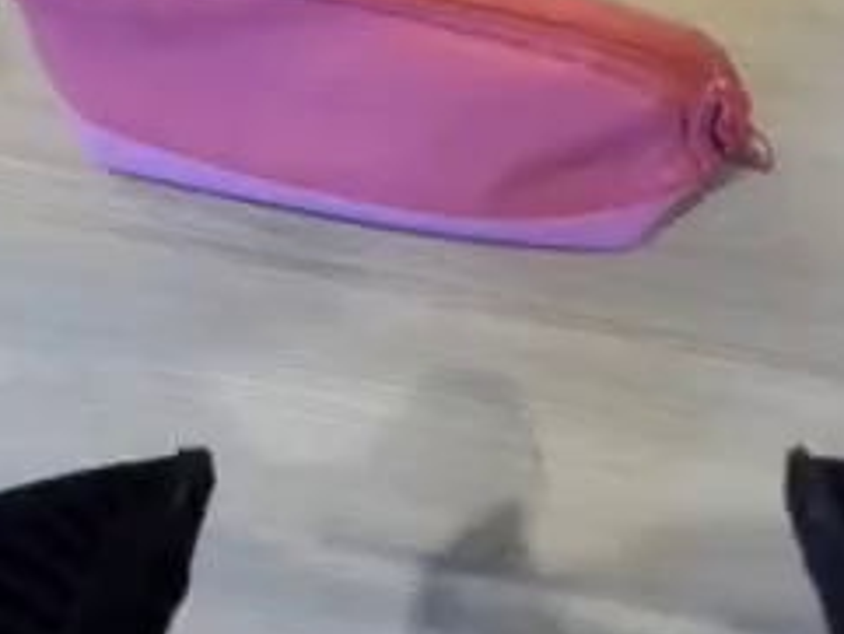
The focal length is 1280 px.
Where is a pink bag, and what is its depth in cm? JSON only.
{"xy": [369, 85], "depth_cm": 38.1}
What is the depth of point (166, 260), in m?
0.452
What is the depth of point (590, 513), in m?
0.433
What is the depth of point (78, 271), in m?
0.454
